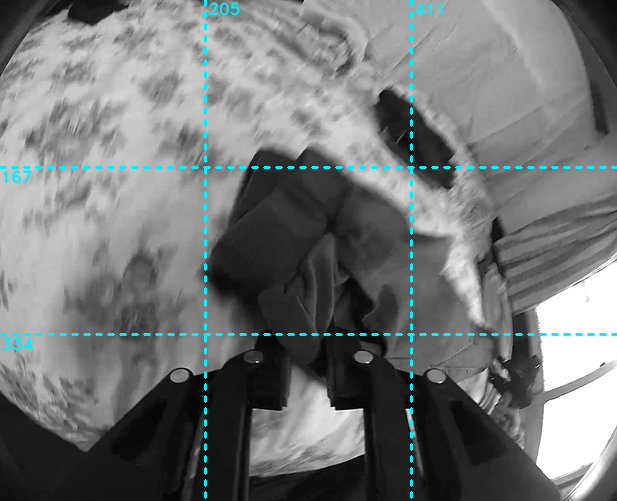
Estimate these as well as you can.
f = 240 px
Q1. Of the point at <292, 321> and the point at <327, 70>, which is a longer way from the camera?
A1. the point at <327, 70>

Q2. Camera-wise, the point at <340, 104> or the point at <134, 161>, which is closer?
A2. the point at <134, 161>

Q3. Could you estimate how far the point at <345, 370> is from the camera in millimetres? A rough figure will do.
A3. 74 mm

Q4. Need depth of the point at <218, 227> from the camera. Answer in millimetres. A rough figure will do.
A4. 128 mm

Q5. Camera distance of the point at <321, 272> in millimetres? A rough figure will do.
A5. 116 mm

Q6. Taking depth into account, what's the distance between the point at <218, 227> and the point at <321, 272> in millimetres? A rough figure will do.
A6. 63 mm

